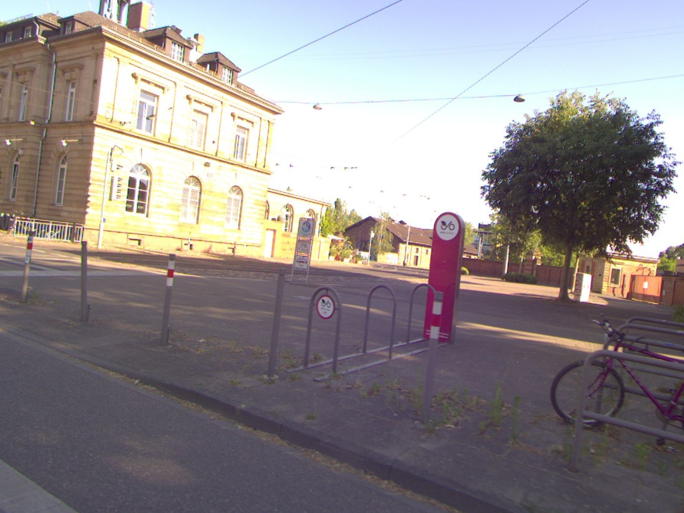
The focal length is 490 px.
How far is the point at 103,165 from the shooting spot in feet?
87.4

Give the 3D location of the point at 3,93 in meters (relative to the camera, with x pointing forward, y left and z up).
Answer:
(31.46, 19.91, 9.32)

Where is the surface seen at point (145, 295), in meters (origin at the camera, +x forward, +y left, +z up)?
(10.28, 3.88, -0.76)

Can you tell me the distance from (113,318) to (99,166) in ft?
69.8

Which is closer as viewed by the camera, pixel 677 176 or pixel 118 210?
pixel 677 176

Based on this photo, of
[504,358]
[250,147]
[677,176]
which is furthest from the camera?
[250,147]

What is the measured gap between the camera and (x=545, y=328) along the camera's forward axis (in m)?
11.3

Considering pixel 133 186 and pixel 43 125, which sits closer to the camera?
pixel 43 125

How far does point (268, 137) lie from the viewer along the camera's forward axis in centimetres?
3556

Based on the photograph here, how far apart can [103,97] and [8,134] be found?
27.0 ft

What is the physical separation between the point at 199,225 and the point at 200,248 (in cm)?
133

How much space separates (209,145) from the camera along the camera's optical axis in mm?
31794

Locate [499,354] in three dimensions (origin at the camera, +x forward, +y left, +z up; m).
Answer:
(7.37, -2.42, -1.45)

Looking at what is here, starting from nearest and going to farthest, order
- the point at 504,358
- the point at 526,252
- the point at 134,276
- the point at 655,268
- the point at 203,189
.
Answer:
the point at 504,358, the point at 134,276, the point at 203,189, the point at 655,268, the point at 526,252

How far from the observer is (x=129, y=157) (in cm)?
2765

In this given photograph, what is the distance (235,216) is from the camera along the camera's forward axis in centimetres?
3409

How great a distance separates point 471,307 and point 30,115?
89.0ft

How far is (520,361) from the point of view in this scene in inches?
278

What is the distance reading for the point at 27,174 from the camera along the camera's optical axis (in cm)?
2898

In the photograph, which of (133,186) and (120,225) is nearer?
(120,225)

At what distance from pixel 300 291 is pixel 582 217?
13490 millimetres

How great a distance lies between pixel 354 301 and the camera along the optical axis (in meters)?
12.9

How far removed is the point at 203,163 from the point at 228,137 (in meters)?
2.63
